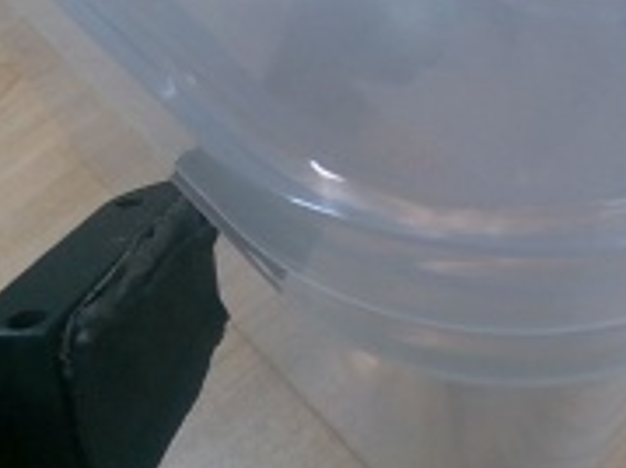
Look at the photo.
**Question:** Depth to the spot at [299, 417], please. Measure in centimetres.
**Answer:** 16.6 centimetres.

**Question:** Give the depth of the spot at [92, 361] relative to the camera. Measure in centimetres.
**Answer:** 7.6 centimetres.

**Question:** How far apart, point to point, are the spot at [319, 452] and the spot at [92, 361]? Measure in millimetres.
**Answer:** 93 millimetres.

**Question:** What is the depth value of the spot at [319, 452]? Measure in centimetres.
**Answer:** 16.1 centimetres.

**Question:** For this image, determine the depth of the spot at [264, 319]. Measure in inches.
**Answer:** 6.8 inches.

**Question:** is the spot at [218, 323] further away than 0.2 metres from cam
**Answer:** No.

